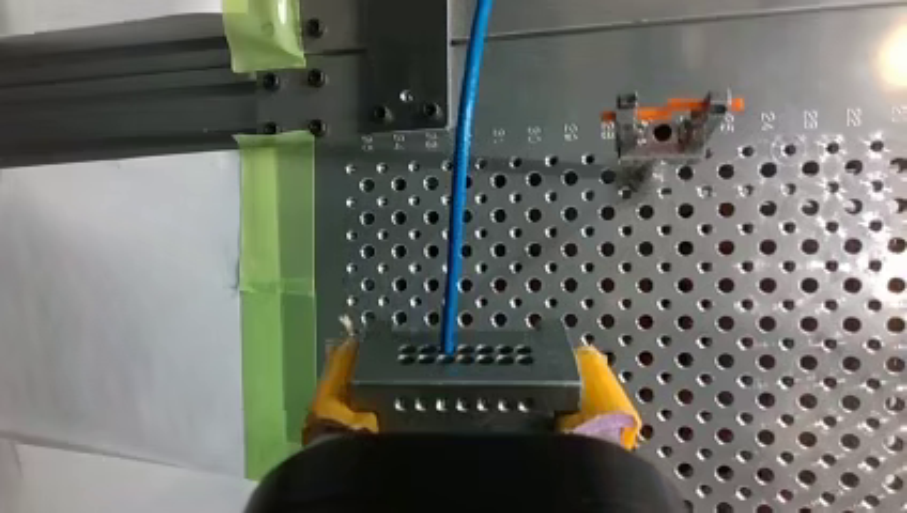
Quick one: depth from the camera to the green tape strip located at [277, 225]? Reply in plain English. The camera is 0.401 m from the green tape strip located at [277, 225].
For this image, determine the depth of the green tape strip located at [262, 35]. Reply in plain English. The camera is 0.394 m from the green tape strip located at [262, 35].
